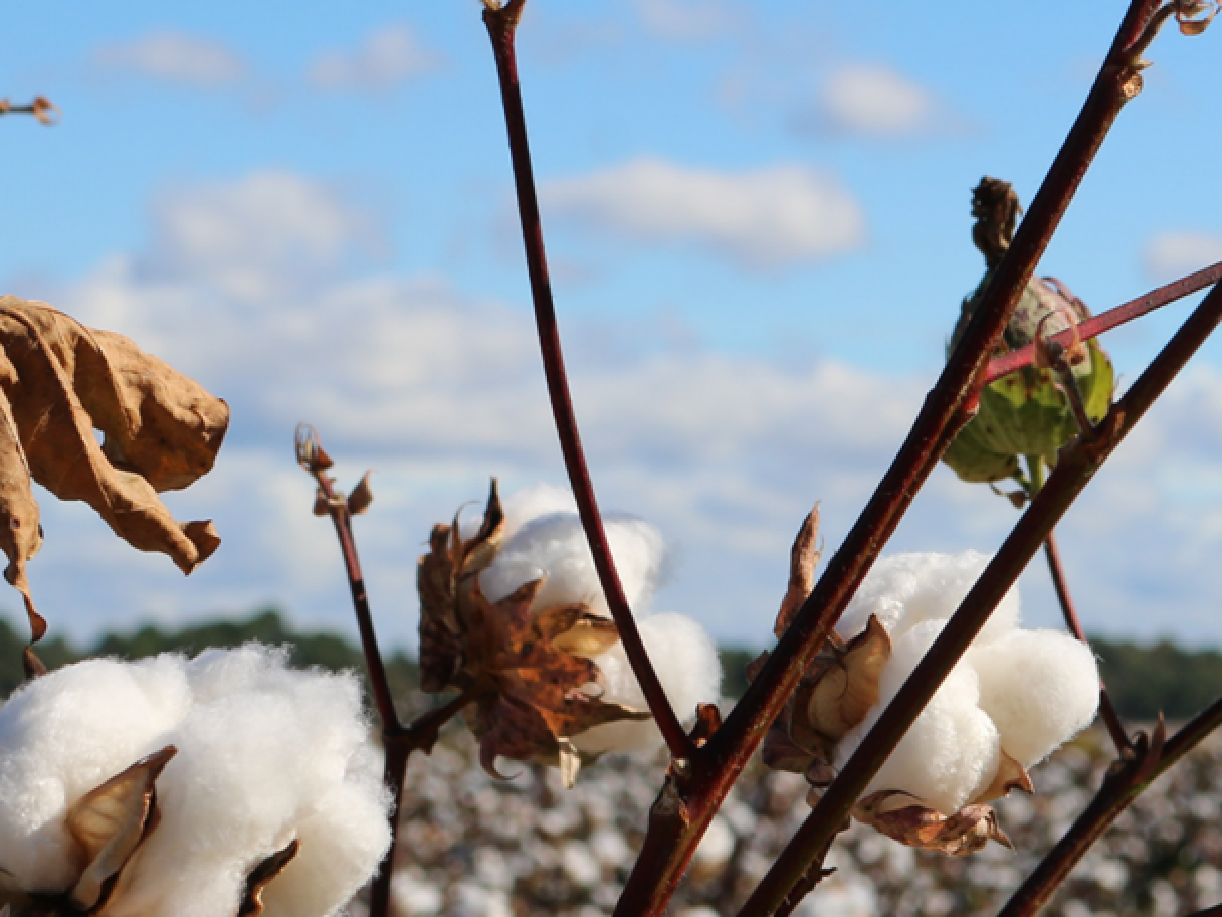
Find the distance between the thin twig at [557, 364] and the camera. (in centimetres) About 45.7 cm
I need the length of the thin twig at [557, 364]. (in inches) About 4.8 in
